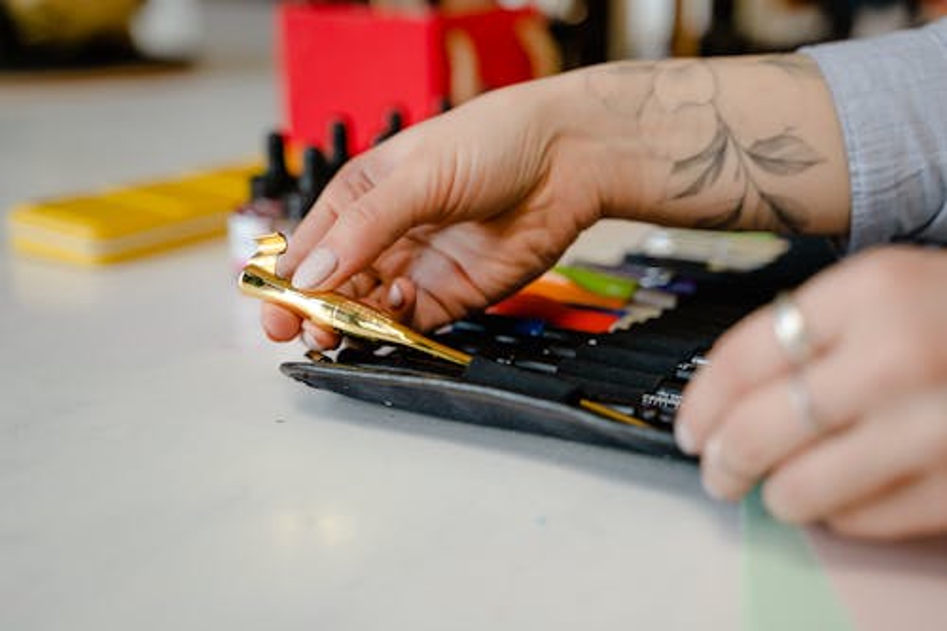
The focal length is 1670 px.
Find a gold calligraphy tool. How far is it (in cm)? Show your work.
Pixel: (357, 317)
Opposite edges: (243, 271), (648, 427)
Span in the image = sqrt((648 - 243)**2 + (427 - 271)**2) = 434 px
True span ~ 15.6 cm
Distance = focal length * true span / span in the image = 1670 * 15.6 / 434 = 60.0 cm
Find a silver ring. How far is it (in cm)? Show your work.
Pixel: (790, 330)
Opposite edges: (779, 294), (802, 364)
Span in the image = sqrt((802 - 779)**2 + (364 - 294)**2) = 74 px
True span ~ 2.1 cm
Distance = focal length * true span / span in the image = 1670 * 2.1 / 74 = 47.4 cm
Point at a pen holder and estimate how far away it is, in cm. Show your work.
Pixel: (559, 353)
Opposite edges: (292, 376), (832, 256)
Span in the image = sqrt((832 - 292)**2 + (376 - 256)**2) = 553 px
True span ~ 19.5 cm
Distance = focal length * true span / span in the image = 1670 * 19.5 / 553 = 58.9 cm
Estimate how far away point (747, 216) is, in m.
0.66
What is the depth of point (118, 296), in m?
0.73
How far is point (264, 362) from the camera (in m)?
0.65
